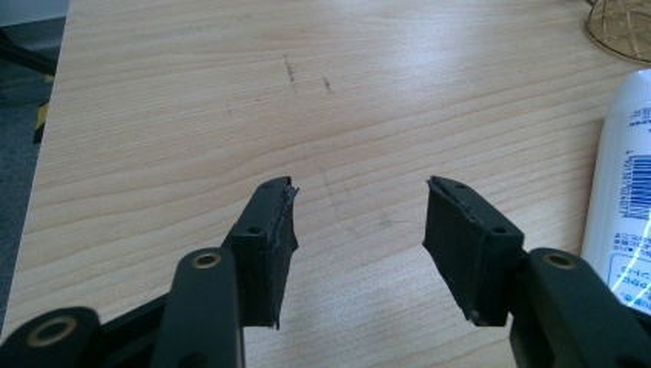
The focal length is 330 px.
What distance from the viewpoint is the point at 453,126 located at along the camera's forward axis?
0.638 feet

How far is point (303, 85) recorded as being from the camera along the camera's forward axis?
0.705 ft

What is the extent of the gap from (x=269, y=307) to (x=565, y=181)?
6.74 inches

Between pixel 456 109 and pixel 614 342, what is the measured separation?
0.564 ft

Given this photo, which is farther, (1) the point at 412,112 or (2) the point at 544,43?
(2) the point at 544,43

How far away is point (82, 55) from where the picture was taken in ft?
0.766

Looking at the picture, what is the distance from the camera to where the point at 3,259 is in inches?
31.23

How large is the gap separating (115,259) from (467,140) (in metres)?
0.190

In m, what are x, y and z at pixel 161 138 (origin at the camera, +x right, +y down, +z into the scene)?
(-0.094, -0.026, 0.191)

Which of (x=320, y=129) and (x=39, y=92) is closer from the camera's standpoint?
(x=320, y=129)

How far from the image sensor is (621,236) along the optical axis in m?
0.133

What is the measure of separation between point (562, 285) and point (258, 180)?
0.140 metres

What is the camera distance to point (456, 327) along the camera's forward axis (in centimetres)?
13.4

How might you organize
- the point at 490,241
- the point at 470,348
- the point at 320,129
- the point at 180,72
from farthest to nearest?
the point at 180,72, the point at 320,129, the point at 470,348, the point at 490,241

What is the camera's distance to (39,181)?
0.176 meters

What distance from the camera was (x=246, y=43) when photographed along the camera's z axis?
0.783 feet

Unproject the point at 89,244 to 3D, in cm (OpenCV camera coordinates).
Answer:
(-11.1, 2.8, 15.6)
